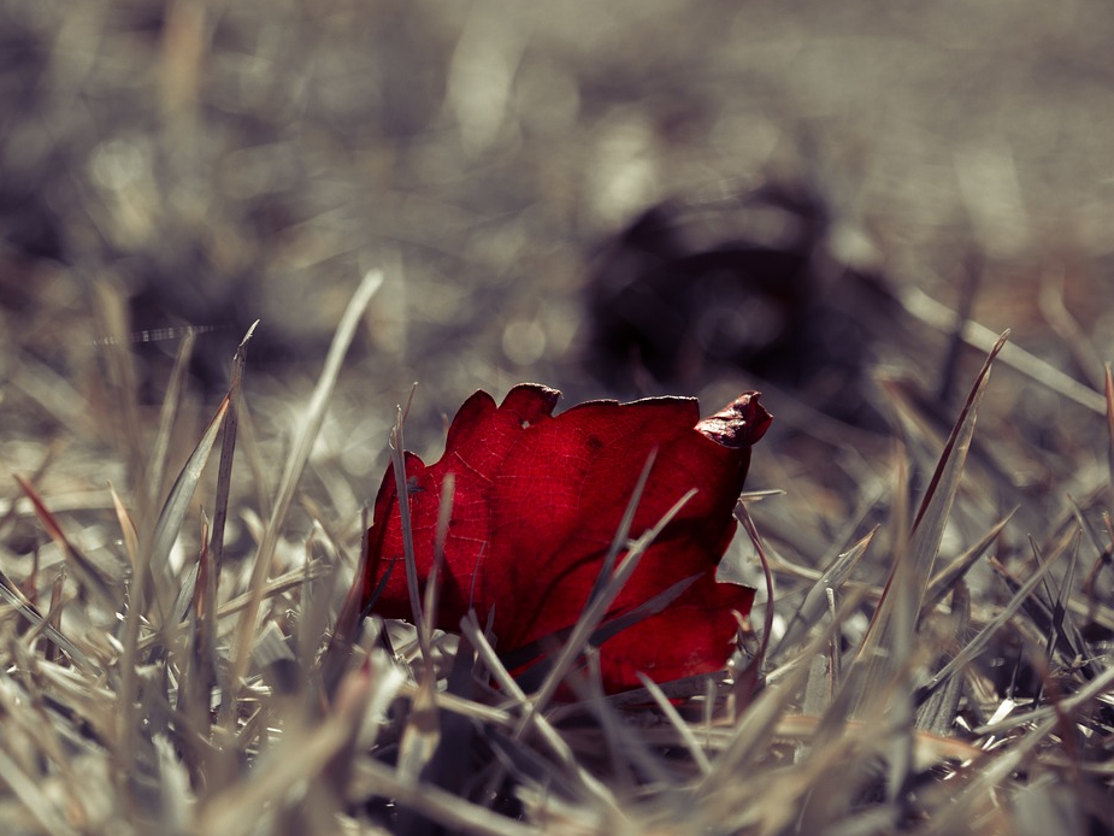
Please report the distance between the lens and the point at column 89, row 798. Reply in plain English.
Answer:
Roughly 7 inches.
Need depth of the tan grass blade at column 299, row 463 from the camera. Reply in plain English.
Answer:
About 8 inches from the camera.
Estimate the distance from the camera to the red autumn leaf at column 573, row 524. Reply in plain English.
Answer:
Approximately 8 inches.
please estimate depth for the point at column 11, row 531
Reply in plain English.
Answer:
Depth: 11 inches.
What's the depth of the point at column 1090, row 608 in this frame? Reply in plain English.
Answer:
Around 9 inches.
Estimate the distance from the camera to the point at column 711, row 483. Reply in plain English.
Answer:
Around 7 inches.
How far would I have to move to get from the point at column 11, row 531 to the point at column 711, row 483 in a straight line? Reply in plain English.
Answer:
Looks like 5 inches.
